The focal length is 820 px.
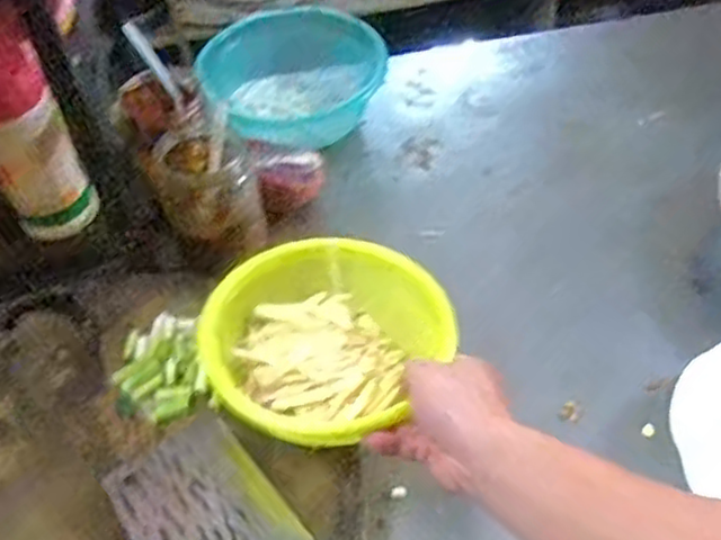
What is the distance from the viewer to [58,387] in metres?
0.66

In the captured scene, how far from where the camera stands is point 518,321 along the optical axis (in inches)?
31.43

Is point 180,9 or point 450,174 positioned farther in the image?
point 180,9

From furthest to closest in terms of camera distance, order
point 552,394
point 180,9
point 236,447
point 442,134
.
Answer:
1. point 180,9
2. point 442,134
3. point 552,394
4. point 236,447

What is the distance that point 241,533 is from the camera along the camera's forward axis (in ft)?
1.87

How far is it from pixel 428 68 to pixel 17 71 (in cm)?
44.9

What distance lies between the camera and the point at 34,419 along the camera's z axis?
0.65 metres

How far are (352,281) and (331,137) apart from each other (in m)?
0.22

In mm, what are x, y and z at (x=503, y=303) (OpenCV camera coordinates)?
(140, 33, 800)

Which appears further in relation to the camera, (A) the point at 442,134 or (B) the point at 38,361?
(A) the point at 442,134

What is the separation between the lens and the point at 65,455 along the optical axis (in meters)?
0.63

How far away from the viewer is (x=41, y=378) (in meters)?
0.67

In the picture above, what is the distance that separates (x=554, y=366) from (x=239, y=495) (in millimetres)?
345

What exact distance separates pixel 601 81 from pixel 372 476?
50.7 cm

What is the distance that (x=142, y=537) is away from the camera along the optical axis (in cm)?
57.6

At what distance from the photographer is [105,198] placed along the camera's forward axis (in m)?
0.70

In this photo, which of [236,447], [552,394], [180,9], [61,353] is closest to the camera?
[236,447]

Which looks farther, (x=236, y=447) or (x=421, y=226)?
(x=421, y=226)

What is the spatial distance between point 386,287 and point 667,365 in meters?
0.30

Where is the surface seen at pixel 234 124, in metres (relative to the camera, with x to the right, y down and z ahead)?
(-0.119, -0.139, 0.784)

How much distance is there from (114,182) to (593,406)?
47.5cm

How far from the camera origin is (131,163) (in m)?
0.72

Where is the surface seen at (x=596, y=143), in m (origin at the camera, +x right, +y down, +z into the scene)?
(0.254, -0.136, 0.871)
